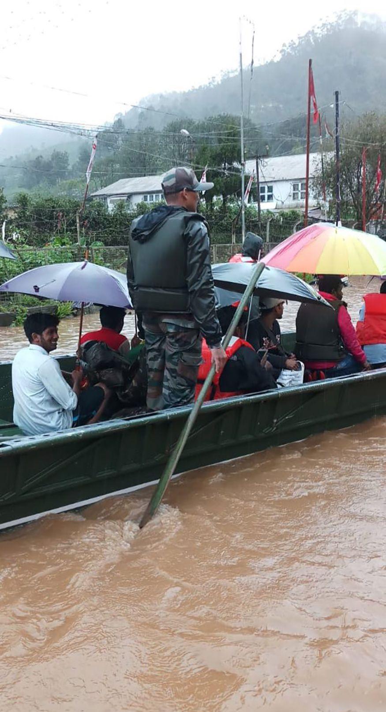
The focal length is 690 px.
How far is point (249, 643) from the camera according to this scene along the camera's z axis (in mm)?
3504

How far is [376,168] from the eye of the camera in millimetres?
46031

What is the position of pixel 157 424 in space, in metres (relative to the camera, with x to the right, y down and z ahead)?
(-0.25, 0.48, 4.85)

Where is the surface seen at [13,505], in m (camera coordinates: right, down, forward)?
(-1.12, 0.93, 4.31)

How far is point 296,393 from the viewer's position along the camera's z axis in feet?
18.9

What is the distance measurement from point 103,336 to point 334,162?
144 ft

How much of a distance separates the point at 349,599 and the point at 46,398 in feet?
7.66

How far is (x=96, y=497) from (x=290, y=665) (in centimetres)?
193

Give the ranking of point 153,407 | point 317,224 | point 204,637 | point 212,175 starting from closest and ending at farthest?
1. point 204,637
2. point 153,407
3. point 317,224
4. point 212,175

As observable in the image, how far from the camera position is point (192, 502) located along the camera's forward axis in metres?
5.19

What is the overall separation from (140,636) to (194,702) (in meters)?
0.56

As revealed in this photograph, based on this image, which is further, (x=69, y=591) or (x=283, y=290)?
(x=283, y=290)

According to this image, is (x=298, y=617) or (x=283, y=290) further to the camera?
(x=283, y=290)

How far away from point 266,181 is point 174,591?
58.7 metres

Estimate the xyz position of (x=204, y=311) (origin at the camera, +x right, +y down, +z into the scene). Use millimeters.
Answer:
(76, -293, 4613)

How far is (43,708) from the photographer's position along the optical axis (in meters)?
3.04

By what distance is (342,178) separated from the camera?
152 ft

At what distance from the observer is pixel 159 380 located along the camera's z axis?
511 cm

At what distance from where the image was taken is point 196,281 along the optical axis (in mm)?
4598

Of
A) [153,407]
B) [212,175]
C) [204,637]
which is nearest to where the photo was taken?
[204,637]

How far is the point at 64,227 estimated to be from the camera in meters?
30.4

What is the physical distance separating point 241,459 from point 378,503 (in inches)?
47.4
